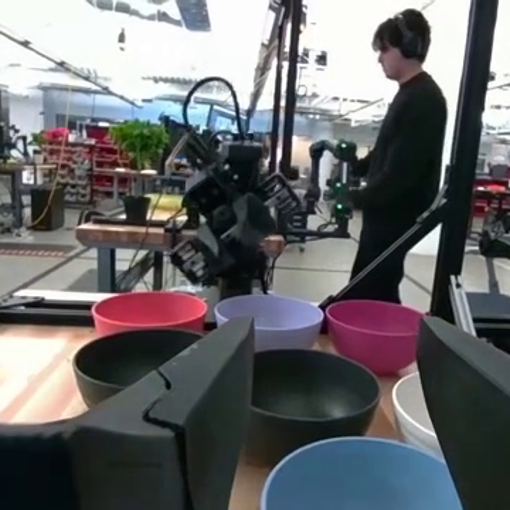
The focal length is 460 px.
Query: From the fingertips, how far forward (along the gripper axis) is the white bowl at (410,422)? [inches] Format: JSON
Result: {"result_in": 8.5}
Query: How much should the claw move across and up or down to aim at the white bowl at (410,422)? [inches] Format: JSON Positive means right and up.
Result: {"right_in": 3.1, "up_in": -8.0}
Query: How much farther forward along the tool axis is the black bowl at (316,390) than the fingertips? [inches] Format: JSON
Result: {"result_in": 12.9}
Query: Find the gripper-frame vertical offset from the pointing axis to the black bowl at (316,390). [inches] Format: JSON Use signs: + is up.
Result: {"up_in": -9.9}
